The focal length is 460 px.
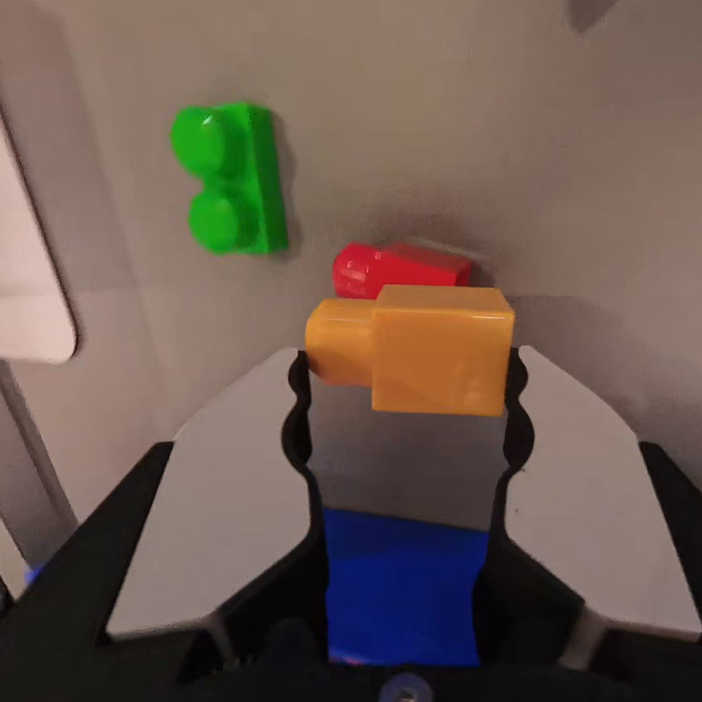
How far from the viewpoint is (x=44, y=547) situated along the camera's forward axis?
0.499m

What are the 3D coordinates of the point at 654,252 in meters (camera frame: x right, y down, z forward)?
(0.125, -0.040, 0.174)

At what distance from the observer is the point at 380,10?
19.5 centimetres

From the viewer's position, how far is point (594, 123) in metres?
0.172

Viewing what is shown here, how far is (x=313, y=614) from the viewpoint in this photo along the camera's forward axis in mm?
76

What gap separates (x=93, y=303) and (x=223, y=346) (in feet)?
0.330

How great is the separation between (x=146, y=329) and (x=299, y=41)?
19.3cm

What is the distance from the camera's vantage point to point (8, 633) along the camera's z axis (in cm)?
6.3

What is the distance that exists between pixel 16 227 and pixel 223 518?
0.332m

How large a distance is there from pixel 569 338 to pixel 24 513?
20.78 inches

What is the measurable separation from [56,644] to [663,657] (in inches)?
2.99

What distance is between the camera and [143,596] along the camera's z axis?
6.5 centimetres

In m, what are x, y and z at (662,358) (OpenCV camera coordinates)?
(0.139, 0.004, 0.184)

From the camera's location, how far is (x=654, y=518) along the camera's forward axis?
6.6 centimetres

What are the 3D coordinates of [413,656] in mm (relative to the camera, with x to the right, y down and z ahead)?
(27, 127, 178)

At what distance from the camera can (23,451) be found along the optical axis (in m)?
0.442

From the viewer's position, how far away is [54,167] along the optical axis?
305 millimetres
